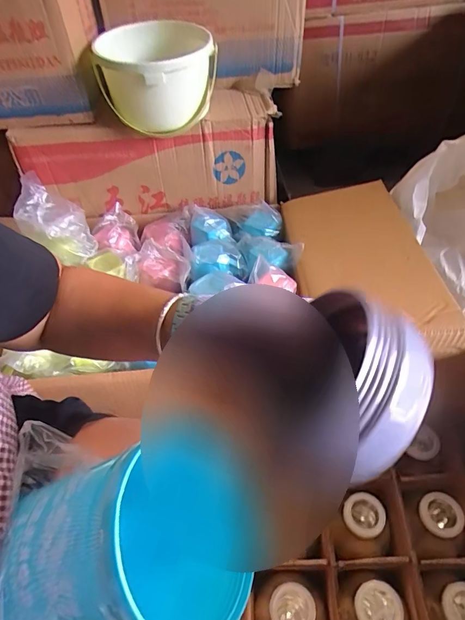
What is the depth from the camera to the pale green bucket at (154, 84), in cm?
79.1
